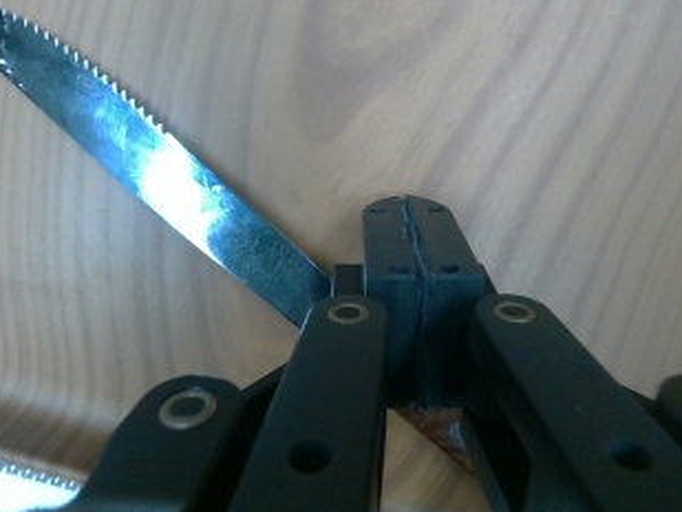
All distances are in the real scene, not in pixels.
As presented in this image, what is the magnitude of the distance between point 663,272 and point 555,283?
0.03m

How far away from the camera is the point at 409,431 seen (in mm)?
115

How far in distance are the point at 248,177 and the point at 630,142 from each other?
86 mm

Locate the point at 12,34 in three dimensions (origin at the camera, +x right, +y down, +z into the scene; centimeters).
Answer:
(-7.0, -4.7, 10.5)

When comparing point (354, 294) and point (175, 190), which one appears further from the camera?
point (175, 190)

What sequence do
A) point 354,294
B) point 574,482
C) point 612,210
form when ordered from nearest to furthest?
point 574,482 → point 354,294 → point 612,210

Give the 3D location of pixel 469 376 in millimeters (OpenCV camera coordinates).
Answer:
(22, 20, 79)

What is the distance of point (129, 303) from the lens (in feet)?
0.38

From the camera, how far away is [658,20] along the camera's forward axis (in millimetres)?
99

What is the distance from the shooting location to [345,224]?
4.30 inches

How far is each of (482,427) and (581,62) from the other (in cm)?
8.0

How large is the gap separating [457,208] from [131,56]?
78mm

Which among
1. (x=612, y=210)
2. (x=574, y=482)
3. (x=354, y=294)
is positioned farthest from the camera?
(x=612, y=210)

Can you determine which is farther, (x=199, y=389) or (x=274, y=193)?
(x=274, y=193)

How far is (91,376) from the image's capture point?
0.386 feet

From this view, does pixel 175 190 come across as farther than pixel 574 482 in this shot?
Yes

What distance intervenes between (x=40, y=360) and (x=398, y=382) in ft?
0.29

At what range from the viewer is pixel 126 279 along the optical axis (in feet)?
0.37

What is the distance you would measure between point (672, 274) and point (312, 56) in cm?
9.6

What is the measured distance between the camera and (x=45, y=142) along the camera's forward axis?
4.29 inches

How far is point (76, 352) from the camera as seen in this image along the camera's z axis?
0.383ft

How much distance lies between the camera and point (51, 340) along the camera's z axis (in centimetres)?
11.7

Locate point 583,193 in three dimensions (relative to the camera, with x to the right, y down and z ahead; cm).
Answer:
(5.5, -1.4, 10.6)
